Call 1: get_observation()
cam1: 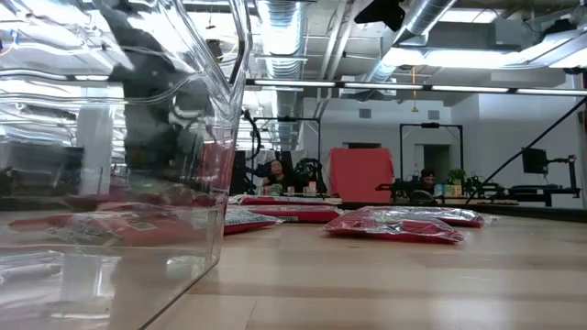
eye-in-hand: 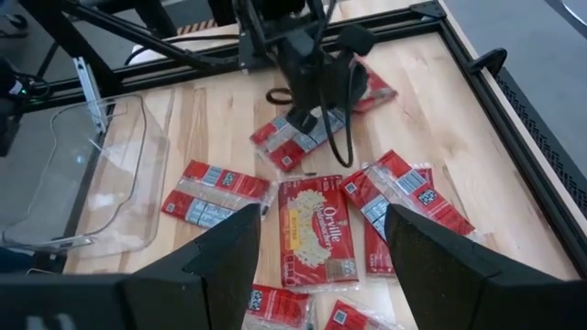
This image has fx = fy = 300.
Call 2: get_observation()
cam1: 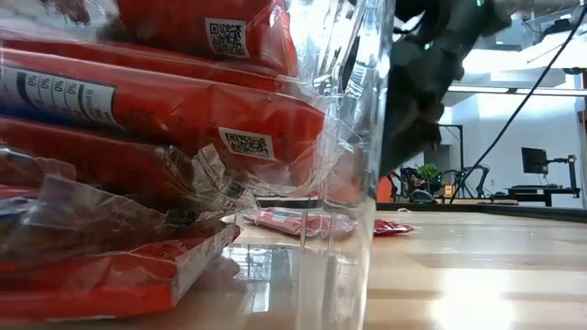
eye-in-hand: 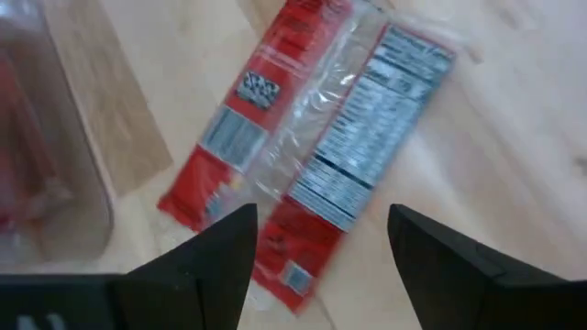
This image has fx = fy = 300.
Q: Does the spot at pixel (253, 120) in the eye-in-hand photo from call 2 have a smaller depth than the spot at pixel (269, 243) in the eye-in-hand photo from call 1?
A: yes
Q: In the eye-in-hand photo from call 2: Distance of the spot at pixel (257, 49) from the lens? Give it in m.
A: ~0.177 m
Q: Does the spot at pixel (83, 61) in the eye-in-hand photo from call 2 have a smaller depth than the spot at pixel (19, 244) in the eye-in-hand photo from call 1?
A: yes
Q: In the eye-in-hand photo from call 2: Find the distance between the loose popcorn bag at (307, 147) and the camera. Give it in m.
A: ~0.165 m
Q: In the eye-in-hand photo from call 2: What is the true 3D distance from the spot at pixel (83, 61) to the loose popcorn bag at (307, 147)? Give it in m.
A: ~0.180 m
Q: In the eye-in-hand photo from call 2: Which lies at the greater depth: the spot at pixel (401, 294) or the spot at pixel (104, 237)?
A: the spot at pixel (104, 237)
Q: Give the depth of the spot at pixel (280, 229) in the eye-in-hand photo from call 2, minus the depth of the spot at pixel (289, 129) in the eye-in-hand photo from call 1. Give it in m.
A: -0.381 m
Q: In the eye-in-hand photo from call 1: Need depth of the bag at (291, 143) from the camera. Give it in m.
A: ~0.523 m
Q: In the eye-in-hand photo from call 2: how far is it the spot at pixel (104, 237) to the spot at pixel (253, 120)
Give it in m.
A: ~0.122 m
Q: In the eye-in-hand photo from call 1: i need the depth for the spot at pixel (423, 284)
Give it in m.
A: ~0.079 m
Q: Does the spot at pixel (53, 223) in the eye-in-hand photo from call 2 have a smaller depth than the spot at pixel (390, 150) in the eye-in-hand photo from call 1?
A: yes
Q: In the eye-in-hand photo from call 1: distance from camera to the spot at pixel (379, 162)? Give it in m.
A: ~0.447 m
